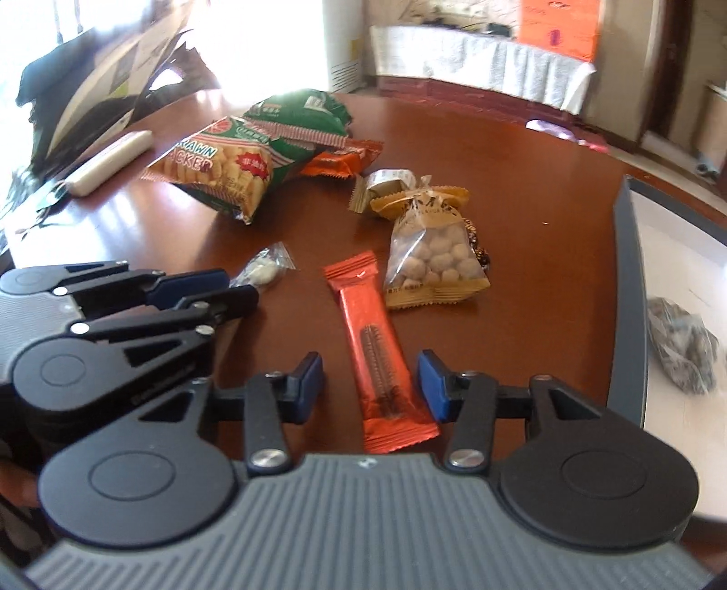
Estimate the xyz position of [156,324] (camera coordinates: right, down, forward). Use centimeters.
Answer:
(-8.9, 1.8, 11.9)

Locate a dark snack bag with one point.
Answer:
[682,354]

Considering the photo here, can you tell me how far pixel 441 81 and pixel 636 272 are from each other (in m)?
2.009

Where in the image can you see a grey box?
(629, 291)

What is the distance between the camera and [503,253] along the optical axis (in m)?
0.241

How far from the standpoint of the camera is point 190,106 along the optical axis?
23.11 inches

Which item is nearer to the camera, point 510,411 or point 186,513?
point 186,513

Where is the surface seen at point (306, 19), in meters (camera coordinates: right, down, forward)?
(-0.373, -1.551, 1.526)

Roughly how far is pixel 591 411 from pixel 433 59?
6.956ft

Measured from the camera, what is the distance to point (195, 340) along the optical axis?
4.78 inches

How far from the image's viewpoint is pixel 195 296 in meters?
0.151

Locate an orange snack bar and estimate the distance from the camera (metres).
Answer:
[377,345], 0.143 metres

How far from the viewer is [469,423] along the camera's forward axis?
0.229ft

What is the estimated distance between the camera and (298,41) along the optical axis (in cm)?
165.8

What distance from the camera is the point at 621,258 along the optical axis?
8.86 inches

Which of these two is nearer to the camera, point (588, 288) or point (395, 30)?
point (588, 288)

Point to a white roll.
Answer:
(109,161)

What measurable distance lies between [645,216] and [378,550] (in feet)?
1.260

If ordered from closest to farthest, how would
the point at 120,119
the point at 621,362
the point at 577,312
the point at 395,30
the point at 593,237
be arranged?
the point at 621,362 → the point at 577,312 → the point at 593,237 → the point at 120,119 → the point at 395,30

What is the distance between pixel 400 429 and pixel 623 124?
2.544 metres

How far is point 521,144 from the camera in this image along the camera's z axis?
39.5cm
